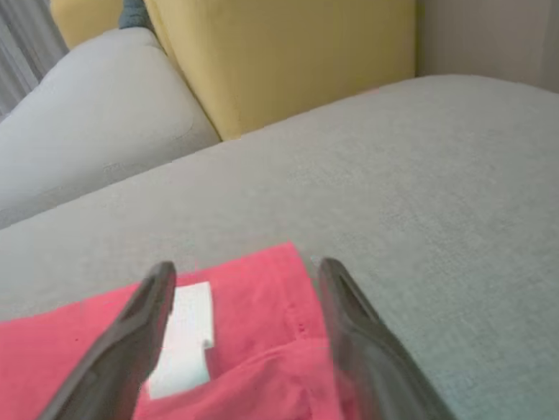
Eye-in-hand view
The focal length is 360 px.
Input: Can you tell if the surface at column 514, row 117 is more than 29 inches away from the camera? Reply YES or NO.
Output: NO
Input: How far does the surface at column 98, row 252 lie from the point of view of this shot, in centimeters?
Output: approximately 26.2 centimeters
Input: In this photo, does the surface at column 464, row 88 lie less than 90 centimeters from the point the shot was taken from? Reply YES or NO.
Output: YES
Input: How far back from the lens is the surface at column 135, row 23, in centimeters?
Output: approximately 205.2 centimeters
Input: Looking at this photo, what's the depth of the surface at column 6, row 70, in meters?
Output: approximately 2.967 meters
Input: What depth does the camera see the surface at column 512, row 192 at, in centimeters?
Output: approximately 23.4 centimeters
